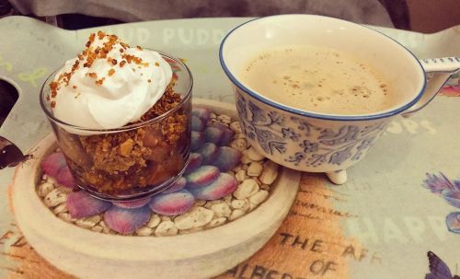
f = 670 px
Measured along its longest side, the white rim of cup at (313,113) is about 10.5 cm.
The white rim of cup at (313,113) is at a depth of 33.2 cm.
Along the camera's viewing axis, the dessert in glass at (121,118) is 33.7 cm out.
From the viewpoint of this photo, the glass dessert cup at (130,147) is 34.1 cm away.
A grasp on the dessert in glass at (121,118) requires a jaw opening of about 7.3 cm.
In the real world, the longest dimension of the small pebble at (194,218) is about 2.2 cm.
